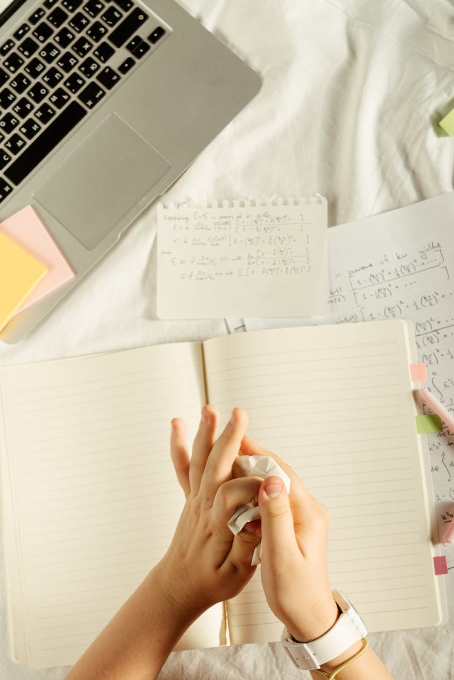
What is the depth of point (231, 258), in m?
0.648
